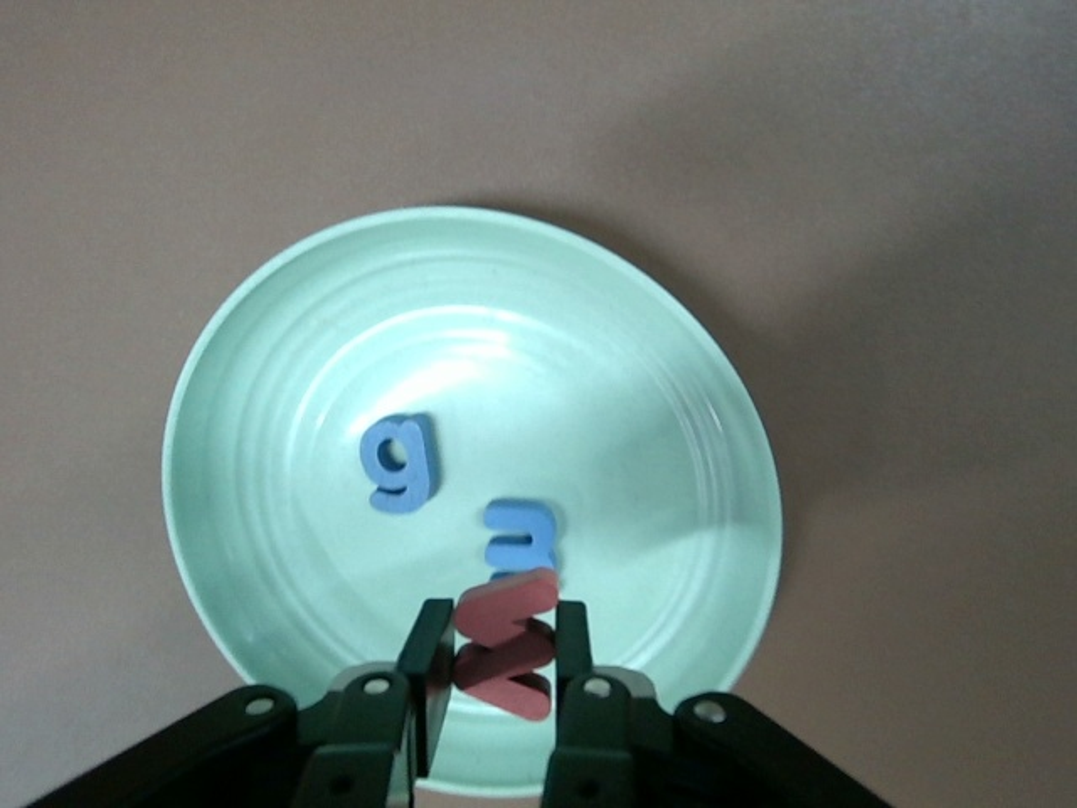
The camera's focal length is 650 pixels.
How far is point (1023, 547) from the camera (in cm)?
20.7
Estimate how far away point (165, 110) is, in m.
0.213
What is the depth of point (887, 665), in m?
0.224
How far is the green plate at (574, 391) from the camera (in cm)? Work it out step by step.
True span ~ 19.1 cm
Edge pixels: (163, 452), (771, 460)
Span in pixels = sqrt((771 - 163)**2 + (460 - 452)**2) = 608 px
Distance = focal length * true span / span in pixels = 650 * 19.1 / 608 = 20.4 cm
